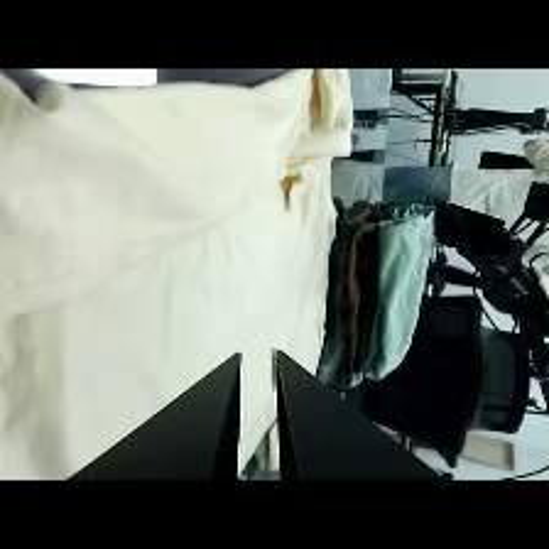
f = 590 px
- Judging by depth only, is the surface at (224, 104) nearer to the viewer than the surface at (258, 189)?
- Yes.
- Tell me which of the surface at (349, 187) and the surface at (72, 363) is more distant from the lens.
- The surface at (349, 187).
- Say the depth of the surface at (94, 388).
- 0.376 m.
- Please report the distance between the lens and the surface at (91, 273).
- 0.357 m.
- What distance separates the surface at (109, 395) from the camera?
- 0.393 m.
